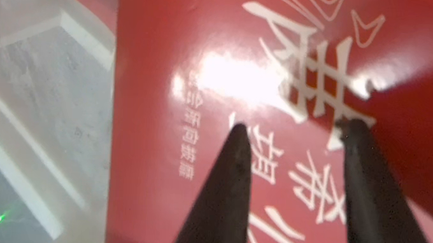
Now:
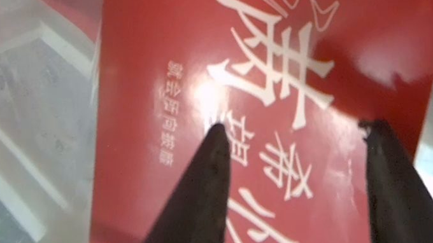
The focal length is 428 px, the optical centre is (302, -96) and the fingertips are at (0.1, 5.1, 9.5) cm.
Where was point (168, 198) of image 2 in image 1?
[188, 212]
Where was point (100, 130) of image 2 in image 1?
[115, 142]
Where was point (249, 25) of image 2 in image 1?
[280, 36]
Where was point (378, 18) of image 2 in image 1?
[431, 36]
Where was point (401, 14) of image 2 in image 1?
out of view
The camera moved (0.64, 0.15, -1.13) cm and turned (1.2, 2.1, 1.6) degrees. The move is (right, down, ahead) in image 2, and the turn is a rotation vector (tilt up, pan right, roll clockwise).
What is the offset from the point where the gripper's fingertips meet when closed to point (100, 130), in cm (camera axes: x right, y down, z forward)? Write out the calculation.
In image 1: (115, 142)
Lens distortion: small
Corrected for the turn = (115, 142) rotated by (-1.2, -2.1, -1.6) degrees = (101, 164)
Disparity in y = 164 - 130 = 34 px
Pixels from centre = 164 - (-96) = 260 px
Depth = (focal length · move down - pixels from centre · move ahead) / disparity = (428 · 0.15 - 260 · (-1.13)) / 34 = (64.2 - (-293.8)) / 34 = 358 / 34 = 10.5 cm
Right of the camera ≈ -4.9 cm
Down from the camera ≈ 5.2 cm
Offset = (right, down, depth) - fingertips = (-4.9, 5.2, 10.5) - (0.1, 5.1, 9.5) = (-5.0, 0.1, 1.0) cm
If I closed now, would that point be between the fingertips? no
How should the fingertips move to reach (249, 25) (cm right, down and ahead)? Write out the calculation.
In image 1: (280, 36)
Lens distortion: small
Corrected for the turn = (280, 36) rotated by (-1.2, -2.1, -1.6) degrees = (268, 47)
Disparity in y = 47 - 25 = 22 px
Pixels from centre = 47 - (-96) = 143 px
Depth = (focal length · move down - pixels from centre · move ahead) / disparity = (428 · 0.15 - 143 · (-1.13)) / 22 = (64.2 - (-161.59)) / 22 = 225.79 / 22 = 10.3 cm
Right of the camera ≈ -1.3 cm
Down from the camera ≈ 2.7 cm
Offset = (right, down, depth) - fingertips = (-1.3, 2.7, 10.3) - (0.1, 5.1, 9.5) = (-1.4, -2.4, 0.8) cm
If I closed now, would that point be between the fingertips? no
